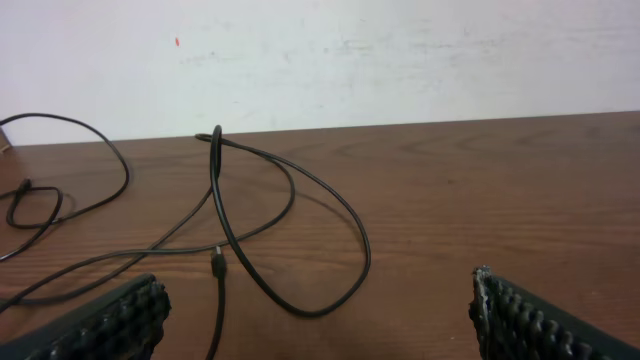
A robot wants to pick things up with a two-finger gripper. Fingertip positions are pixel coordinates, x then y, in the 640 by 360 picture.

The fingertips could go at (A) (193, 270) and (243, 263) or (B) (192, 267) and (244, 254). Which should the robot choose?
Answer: B

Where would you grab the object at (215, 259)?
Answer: [[201, 264], [236, 256]]

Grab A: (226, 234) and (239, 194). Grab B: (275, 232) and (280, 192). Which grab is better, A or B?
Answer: A

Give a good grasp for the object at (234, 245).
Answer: [[234, 223], [237, 201]]

